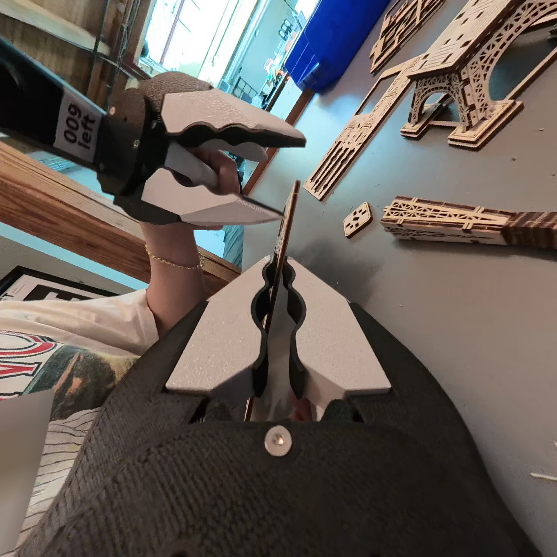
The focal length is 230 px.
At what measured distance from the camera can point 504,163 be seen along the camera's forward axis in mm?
116

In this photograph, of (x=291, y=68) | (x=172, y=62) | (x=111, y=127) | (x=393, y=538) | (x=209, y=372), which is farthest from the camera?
(x=172, y=62)

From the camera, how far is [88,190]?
0.839 meters

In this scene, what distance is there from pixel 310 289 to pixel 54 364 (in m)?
0.306

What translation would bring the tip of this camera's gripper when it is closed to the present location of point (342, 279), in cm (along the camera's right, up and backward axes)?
(4.9, -1.5, -2.6)

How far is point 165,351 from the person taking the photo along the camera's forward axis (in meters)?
0.074

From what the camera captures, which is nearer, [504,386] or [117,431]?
[117,431]

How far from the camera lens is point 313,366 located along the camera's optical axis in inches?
2.73

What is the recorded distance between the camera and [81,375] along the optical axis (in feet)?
0.842

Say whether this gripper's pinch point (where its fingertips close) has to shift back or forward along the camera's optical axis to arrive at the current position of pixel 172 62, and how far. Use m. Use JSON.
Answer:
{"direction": "forward", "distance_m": 4.450}

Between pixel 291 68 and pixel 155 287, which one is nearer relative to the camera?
pixel 155 287

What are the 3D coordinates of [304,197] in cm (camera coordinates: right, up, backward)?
(3.7, 11.4, -32.9)

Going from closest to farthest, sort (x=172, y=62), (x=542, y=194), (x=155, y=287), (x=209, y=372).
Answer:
(x=209, y=372) < (x=542, y=194) < (x=155, y=287) < (x=172, y=62)

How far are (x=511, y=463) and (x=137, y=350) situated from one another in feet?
1.278

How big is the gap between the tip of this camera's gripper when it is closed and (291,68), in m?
0.705

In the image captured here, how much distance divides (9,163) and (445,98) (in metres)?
1.105

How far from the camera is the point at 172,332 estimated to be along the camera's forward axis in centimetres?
8.0

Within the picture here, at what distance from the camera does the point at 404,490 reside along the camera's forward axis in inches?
1.70

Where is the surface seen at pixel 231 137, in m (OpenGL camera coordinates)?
(-0.028, 0.084, -0.139)

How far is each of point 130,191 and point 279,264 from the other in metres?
0.128

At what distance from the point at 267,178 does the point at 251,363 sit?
0.649 meters

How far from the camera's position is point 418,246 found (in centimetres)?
13.5

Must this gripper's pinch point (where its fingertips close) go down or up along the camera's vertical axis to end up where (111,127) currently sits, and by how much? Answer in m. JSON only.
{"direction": "up", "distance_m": 0.096}

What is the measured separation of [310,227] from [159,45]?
6.300m

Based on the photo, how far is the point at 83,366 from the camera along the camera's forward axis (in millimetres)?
264

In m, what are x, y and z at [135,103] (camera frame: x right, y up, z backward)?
(-0.097, 0.119, -0.159)
